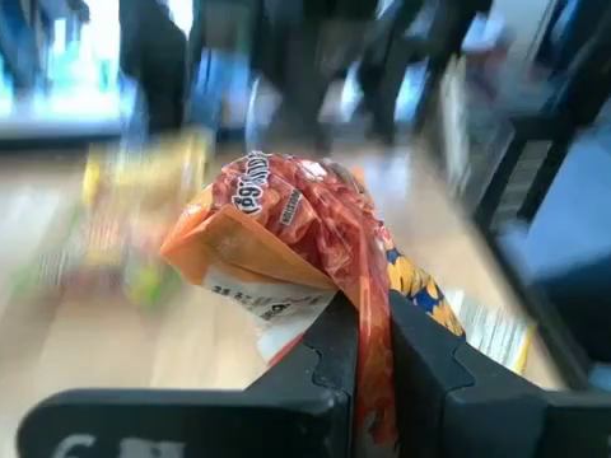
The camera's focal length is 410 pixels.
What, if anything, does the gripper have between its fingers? It is holding a crumpled, shiny red and orange packet.
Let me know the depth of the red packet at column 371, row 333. 3.2 inches
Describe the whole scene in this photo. A dark gripper is in the foreground with a crumpled, colourful packet at its fingers, above a light wood-coloured surface. Another colourful item lies blurred on the left. The background is out of focus, with dark shapes and bright areas.
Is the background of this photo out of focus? Yes, it is blurry.
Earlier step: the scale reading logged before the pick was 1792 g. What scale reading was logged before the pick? The logged scale reading was 1792 g.
